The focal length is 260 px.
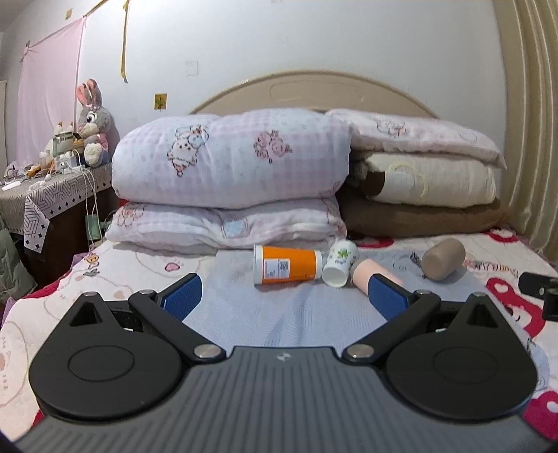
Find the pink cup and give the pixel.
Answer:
(363, 277)

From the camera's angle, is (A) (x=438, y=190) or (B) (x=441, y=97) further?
(B) (x=441, y=97)

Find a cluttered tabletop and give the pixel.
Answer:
(52,188)

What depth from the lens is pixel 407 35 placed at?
934 mm

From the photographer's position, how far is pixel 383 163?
0.70 m

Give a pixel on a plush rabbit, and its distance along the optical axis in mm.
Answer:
[93, 122], 1052 mm

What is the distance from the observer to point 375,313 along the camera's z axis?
432 millimetres

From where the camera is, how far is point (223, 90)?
106.4cm

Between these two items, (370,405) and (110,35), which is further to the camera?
(110,35)

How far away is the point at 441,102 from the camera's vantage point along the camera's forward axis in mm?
1031

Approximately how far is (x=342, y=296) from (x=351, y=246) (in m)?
0.11

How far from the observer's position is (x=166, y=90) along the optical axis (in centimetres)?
115.8

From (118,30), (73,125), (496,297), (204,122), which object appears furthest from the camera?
(73,125)

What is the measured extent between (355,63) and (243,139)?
80.2 centimetres

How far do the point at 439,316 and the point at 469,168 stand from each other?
2.738 ft

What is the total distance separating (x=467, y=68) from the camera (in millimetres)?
939

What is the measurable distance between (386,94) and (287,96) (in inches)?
17.63

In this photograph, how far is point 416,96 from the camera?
3.410 ft

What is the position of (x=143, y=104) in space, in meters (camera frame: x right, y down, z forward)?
(-0.756, -0.603, 1.193)

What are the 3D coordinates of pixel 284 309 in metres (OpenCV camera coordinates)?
(0.006, 0.173, 0.450)
